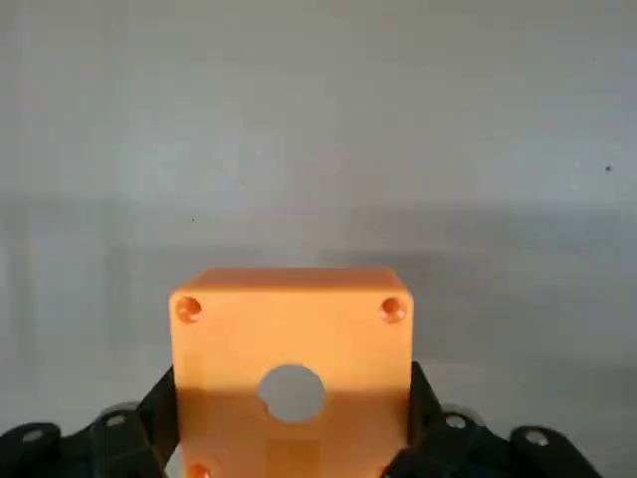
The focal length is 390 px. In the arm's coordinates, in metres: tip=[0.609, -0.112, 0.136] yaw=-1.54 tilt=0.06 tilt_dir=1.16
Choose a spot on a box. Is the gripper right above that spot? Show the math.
Box: at (293, 343)
Where the gripper would land: (299, 369)
Offset right in the picture: about 0.002 m
Offset up in the picture: about 0.024 m
Picture right, in the arm's axes = (cos(yaw), sin(yaw)) = (cos(-1.54), sin(-1.54)) = (0.031, -1.000)
Picture up, in the arm's axes = (-sin(yaw), cos(yaw)) = (1.000, 0.031)
Move = offset right * picture right + offset up * picture up = 0.002 * (0.031, -1.000) + 0.024 * (1.000, 0.031) = (0.024, -0.001) m
Target = tip + move = (0.609, -0.112) + (0.024, -0.001) = (0.633, -0.113) m
Length of the move = sqrt(0.024^2 + (-0.001)^2) = 0.024 m
Lined up (within 0.02 m)? 0.024 >= 0.02, so no
